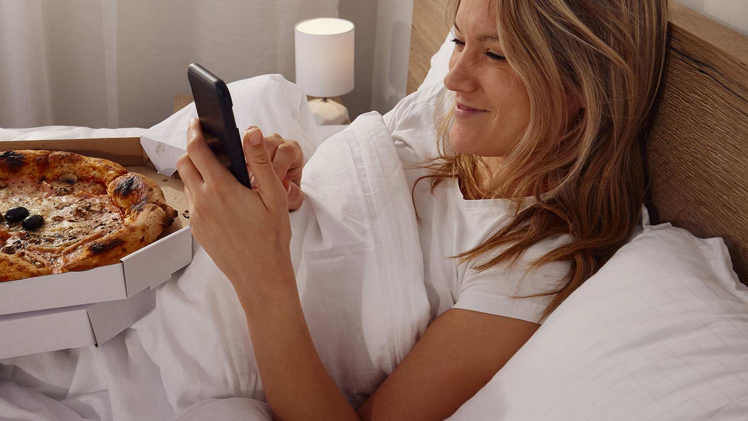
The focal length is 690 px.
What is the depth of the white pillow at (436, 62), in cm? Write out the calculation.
Endpoints: (453, 27), (427, 87)
Actual size ≈ 13.1 cm
Size in pixels = √((453 − 427)² + (87 − 27)²) = 65 px
Distance = focal length × actual size ÷ size in pixels = 690 × 13.1 ÷ 65 = 139.1 cm
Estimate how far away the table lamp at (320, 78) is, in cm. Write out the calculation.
Endpoints: (324, 17), (324, 124)
Actual size ≈ 32.3 cm
Size in pixels = 124 − 17 = 107 px
Distance = focal length × actual size ÷ size in pixels = 690 × 32.3 ÷ 107 = 208.3 cm
